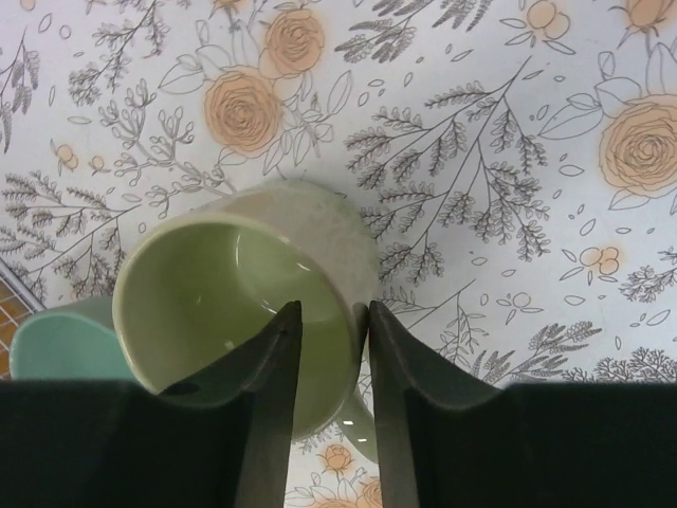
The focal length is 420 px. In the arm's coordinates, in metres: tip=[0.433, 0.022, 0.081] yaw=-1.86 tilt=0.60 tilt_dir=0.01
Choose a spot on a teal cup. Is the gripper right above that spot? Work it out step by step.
Teal cup: pixel (53, 344)
Going straight down, the gripper lands at: (363, 256)
Offset right in the picture ≈ -0.154 m
Offset up in the picture ≈ -0.043 m
Picture right, in the arm's axes = (cos(yaw), sin(yaw)) = (cos(-1.86), sin(-1.86)) = (-0.285, -0.958)
Picture up, in the arm's axes = (-sin(yaw), cos(yaw)) = (0.958, -0.285)
Move = offset right · picture right + offset up · picture up = -0.154 · (-0.285, -0.958) + (-0.043) · (0.958, -0.285) = (0.003, 0.160) m
New position = tip + move = (0.433, 0.022) + (0.003, 0.160) = (0.436, 0.182) m
Distance to move = √(0.003² + 0.160²) = 0.160 m
Lined up (within 0.02 m)? 0.160 ≥ 0.02, so no
